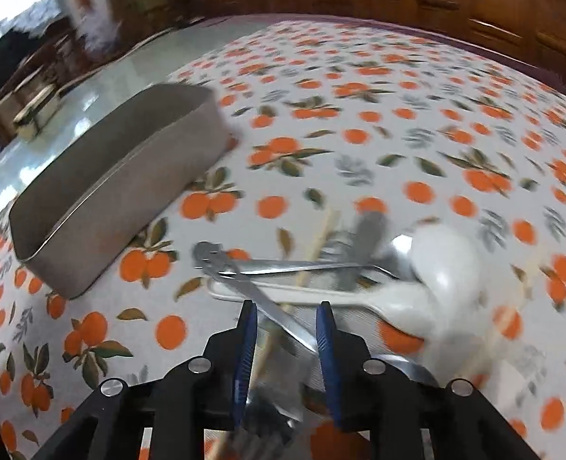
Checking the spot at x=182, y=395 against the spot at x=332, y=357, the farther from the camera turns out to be the spot at x=332, y=357.
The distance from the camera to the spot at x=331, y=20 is 94.0 centimeters.
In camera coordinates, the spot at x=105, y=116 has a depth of 24.2 centimeters.
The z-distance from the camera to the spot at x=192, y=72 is 41.9 centimeters.
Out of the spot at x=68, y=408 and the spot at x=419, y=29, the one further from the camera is the spot at x=419, y=29.
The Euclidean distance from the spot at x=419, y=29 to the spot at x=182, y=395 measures 126.4 centimeters.
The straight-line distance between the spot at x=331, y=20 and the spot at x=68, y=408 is 130.1 centimeters.
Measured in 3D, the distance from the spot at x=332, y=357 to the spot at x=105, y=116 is 29.7 centimeters.
